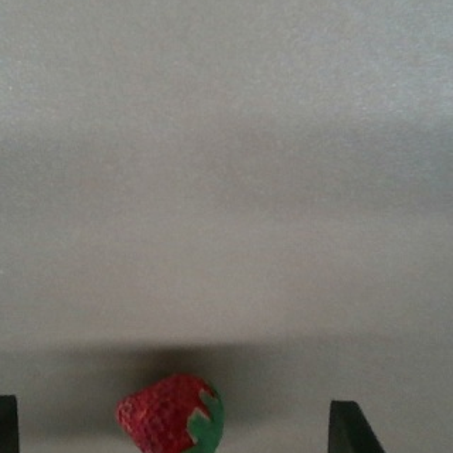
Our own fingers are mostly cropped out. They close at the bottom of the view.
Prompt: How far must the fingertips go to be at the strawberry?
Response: It measures 0.9 centimetres.

